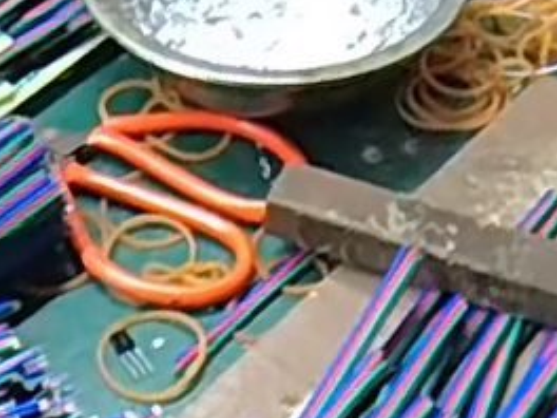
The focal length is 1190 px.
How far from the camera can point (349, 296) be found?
0.350 metres

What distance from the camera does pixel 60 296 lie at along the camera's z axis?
0.362 metres

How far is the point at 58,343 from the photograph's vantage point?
349 millimetres

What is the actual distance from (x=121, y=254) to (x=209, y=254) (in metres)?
0.028

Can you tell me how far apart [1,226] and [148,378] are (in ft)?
0.199

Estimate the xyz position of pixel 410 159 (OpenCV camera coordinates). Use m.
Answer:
(0.045, -0.017, 0.413)

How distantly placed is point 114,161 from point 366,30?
0.360 ft

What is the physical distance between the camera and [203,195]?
1.263 feet

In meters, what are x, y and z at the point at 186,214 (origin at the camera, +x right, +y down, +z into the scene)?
(-0.029, 0.002, 0.380)

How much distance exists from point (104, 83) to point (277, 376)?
14.3 cm

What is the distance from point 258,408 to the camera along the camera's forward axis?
0.323m

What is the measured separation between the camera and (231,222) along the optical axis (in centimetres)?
37.5

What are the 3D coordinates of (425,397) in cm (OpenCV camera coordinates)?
(3.9, 5.0, 31.9)

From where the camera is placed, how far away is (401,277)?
33.4 cm

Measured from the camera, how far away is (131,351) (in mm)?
346

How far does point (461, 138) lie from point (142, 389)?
14.6 cm

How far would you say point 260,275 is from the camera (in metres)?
0.366

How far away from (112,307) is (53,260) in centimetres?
2.6
